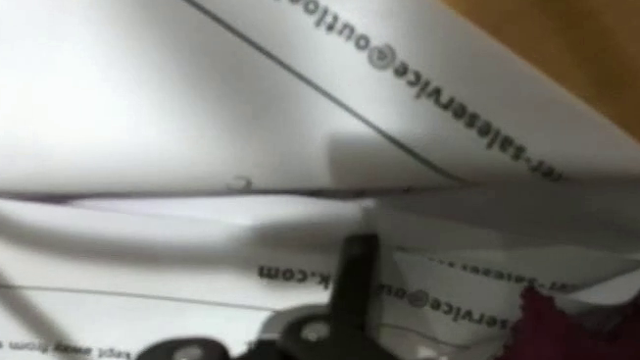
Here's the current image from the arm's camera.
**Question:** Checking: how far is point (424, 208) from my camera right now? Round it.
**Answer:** About 16 cm

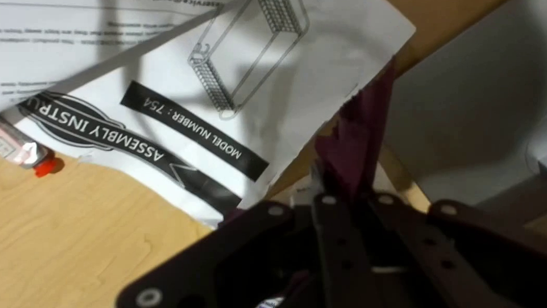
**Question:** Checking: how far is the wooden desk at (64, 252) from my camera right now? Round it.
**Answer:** About 34 cm

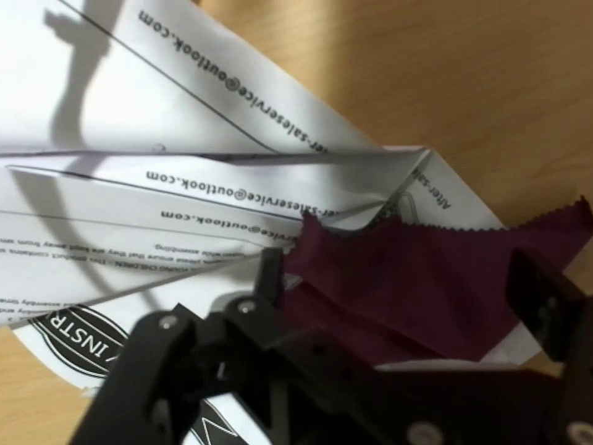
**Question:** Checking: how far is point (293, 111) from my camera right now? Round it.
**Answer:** About 19 cm

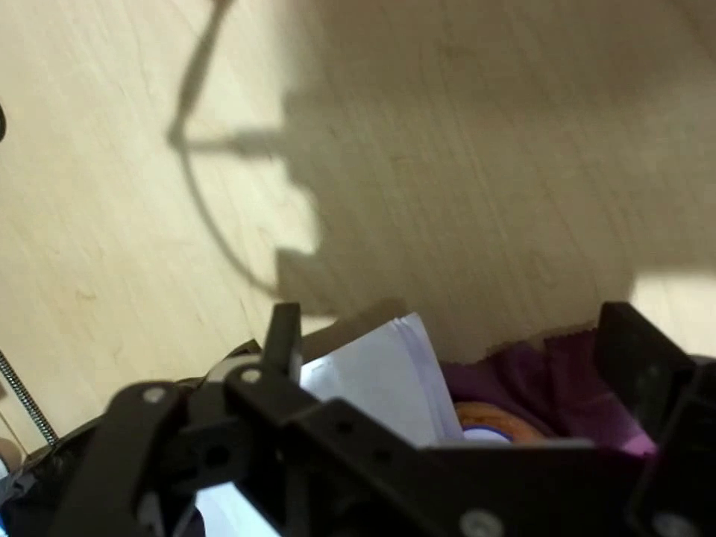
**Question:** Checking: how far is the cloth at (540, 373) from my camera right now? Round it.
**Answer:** About 25 cm

